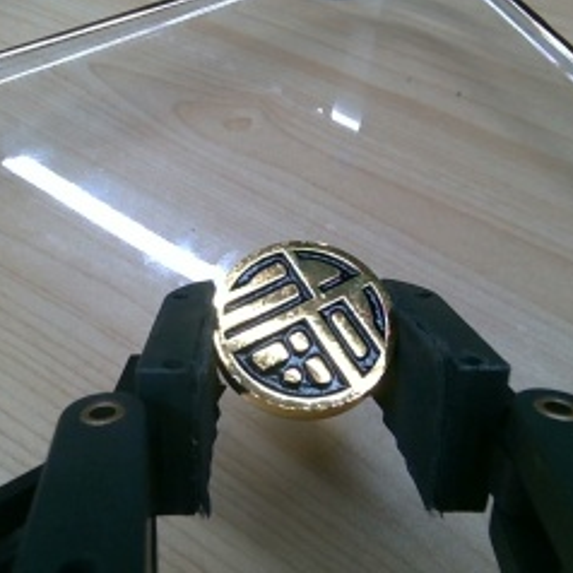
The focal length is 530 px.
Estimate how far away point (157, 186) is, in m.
0.165
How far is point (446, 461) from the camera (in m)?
0.074
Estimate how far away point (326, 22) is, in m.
0.201
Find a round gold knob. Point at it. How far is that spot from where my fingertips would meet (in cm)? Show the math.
Where the fingertips would meet: at (293, 314), depth ≈ 11.2 cm
Round gold knob: at (299, 299), depth ≈ 9.1 cm
Forward = object depth − fingertip depth = 9.1 − 11.2 = -2.1 cm
Right of the fingertips ≈ -0.1 cm
Down from the fingertips ≈ -0.4 cm
Total distance = √(forward² + right² + down²) = √((-2.1)² + (-0.1)² + (-0.4)²) = 2.1 cm
